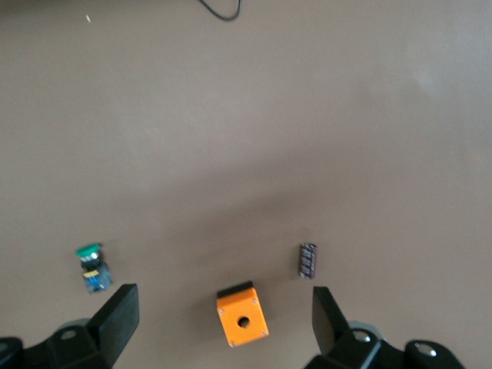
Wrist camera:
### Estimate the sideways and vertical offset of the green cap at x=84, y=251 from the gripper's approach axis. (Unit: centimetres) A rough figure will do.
It's 26 centimetres to the left and 9 centimetres down.

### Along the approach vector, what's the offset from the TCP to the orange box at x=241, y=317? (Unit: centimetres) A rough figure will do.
The orange box at x=241, y=317 is 34 centimetres ahead.

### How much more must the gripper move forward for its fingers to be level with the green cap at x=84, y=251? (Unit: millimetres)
Still 324 millimetres.

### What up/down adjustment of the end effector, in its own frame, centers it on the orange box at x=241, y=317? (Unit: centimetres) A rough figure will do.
Go 21 centimetres down.

